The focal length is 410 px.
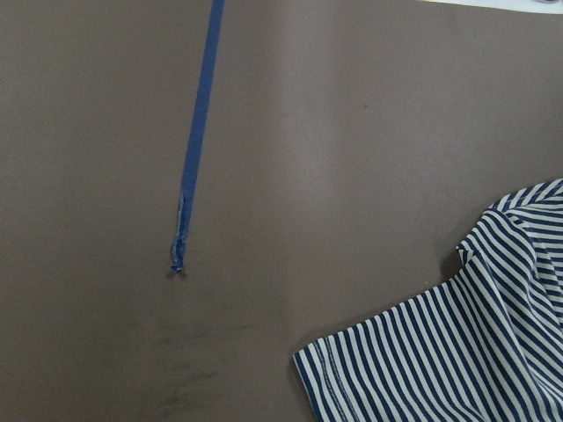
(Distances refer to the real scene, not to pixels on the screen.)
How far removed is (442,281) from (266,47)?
0.715 ft

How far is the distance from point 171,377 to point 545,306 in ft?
0.754

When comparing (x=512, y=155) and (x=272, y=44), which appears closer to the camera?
(x=512, y=155)

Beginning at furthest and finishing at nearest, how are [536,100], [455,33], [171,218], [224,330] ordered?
1. [455,33]
2. [536,100]
3. [171,218]
4. [224,330]

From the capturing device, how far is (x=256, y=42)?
1.064ft

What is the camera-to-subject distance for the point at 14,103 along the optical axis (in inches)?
11.45

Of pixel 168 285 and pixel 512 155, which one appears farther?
pixel 512 155

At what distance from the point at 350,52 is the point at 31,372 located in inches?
12.10

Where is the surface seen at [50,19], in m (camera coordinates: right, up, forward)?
(-0.183, 0.153, 0.322)

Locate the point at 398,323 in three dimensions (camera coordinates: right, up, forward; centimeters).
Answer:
(7.0, -6.7, 24.6)

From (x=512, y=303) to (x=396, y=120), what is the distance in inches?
5.80

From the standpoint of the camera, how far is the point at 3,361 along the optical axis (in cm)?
22.6

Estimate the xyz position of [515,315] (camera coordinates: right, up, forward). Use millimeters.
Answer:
(144, -63, 251)

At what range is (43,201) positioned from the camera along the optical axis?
264 millimetres

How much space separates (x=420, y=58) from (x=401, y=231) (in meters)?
0.152

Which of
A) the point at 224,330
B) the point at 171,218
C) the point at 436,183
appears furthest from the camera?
the point at 436,183

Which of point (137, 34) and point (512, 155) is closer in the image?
point (512, 155)

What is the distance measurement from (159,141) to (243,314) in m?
0.133

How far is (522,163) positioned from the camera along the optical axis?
11.71 inches

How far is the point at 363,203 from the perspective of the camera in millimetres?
276

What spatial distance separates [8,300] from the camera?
239 mm

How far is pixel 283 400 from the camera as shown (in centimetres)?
22.7

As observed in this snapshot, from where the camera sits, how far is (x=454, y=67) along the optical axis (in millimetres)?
327
